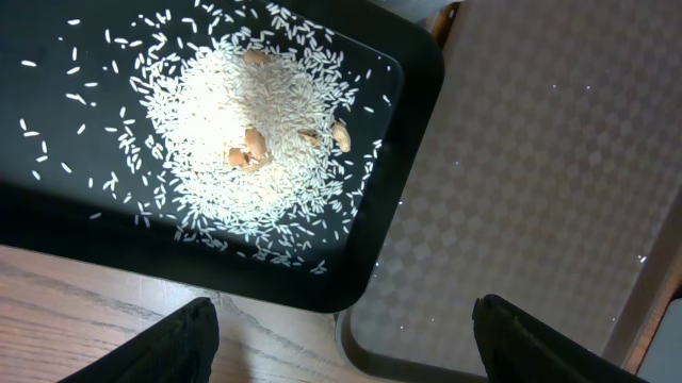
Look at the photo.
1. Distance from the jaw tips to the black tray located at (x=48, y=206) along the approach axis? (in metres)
0.114
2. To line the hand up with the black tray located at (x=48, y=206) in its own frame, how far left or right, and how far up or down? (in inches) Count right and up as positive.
(-7.1, -1.1)
